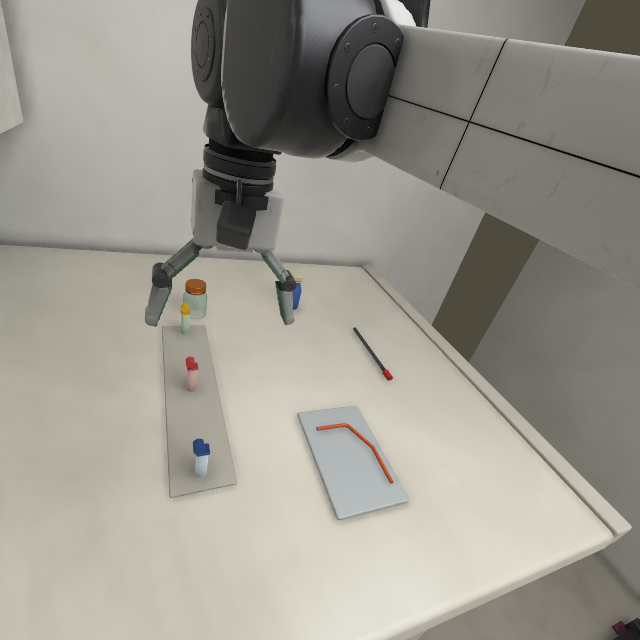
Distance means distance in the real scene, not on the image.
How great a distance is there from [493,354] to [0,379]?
2240 millimetres

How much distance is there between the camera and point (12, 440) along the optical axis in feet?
1.79

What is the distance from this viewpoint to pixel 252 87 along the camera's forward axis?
0.632 feet

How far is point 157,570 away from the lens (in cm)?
45.1

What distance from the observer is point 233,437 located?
642 mm

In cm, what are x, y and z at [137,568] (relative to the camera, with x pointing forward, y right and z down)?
(44.8, -23.1, 31.4)

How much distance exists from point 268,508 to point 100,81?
1060 mm

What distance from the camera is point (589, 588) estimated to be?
150.6 cm

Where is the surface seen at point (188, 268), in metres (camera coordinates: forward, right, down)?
(1.128, -0.418, -0.164)

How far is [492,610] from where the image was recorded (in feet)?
4.43

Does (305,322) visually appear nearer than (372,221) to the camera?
Yes

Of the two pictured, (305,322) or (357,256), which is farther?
(357,256)

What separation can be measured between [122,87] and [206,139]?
0.743 ft

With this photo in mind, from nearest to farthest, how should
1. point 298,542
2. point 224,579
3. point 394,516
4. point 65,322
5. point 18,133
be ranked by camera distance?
point 224,579 → point 298,542 → point 394,516 → point 65,322 → point 18,133

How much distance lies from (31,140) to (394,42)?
43.65 inches

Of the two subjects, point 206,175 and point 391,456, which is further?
point 391,456

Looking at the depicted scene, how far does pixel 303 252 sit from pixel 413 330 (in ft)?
1.71

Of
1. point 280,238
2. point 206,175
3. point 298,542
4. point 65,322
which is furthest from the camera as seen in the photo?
point 280,238

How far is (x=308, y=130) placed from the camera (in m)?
0.19

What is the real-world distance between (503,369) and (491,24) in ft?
5.46

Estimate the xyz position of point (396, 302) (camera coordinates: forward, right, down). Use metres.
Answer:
(1.255, 0.271, -0.062)

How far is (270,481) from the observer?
587 mm

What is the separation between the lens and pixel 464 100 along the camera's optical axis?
16.0 cm
